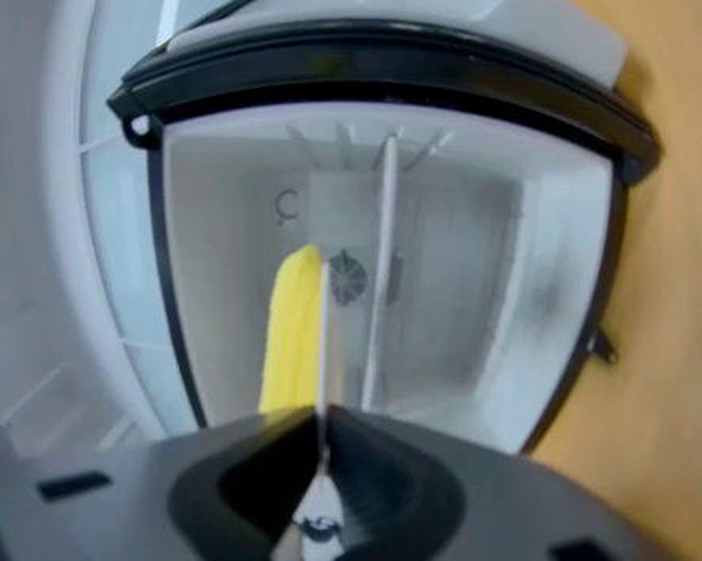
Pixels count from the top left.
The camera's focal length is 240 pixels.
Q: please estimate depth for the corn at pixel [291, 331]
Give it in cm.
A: 13.7 centimeters.
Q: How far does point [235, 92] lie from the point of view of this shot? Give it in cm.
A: 13.1 centimeters.
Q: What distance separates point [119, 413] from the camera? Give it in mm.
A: 1245 millimeters.
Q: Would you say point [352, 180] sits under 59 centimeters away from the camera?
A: Yes.
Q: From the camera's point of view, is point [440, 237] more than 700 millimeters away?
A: No.
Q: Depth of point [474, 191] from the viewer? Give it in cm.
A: 33.6 centimeters.
